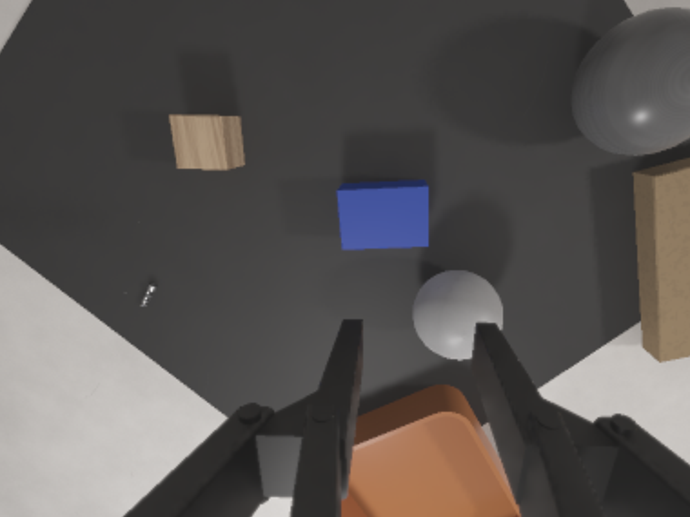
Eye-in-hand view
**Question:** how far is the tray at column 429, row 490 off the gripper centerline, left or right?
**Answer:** Right: 2.7 centimeters.

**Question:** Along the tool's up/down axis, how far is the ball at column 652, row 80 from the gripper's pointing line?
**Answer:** Up: 8.4 centimeters.

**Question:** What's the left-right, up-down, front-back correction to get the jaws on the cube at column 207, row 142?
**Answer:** Left: 11.1 centimeters, up: 5.7 centimeters, forward: 11.2 centimeters.

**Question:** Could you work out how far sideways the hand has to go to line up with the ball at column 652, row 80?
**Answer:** Right: 10.3 centimeters.

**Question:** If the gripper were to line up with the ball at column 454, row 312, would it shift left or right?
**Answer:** Right.

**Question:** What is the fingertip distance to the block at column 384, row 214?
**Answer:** Approx. 11.5 centimeters.

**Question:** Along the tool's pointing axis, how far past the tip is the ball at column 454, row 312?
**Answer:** Approx. 8.7 centimeters.

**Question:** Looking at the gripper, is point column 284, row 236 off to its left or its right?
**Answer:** Left.

